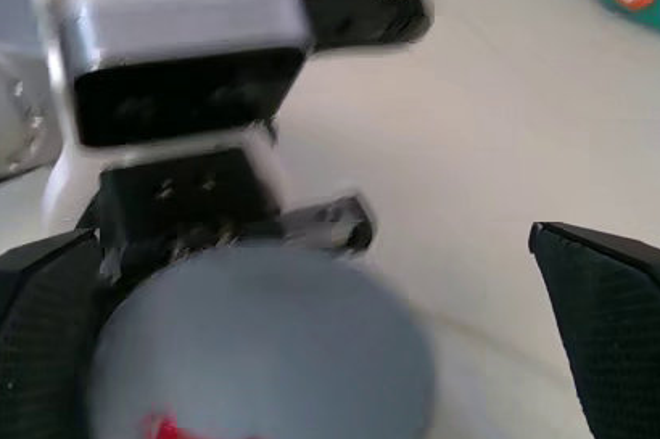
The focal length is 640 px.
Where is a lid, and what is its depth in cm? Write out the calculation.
Location: (264, 375)
Opposite edges: (89, 387), (433, 387)
Span in pixels = 433 − 89 = 344 px
Real span ≈ 4.5 cm
Distance from the camera = focal length × real span ÷ span in pixels = 640 × 4.5 ÷ 344 = 8.4 cm
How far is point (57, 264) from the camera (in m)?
0.082
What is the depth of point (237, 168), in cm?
14.5
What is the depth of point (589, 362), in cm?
8.5
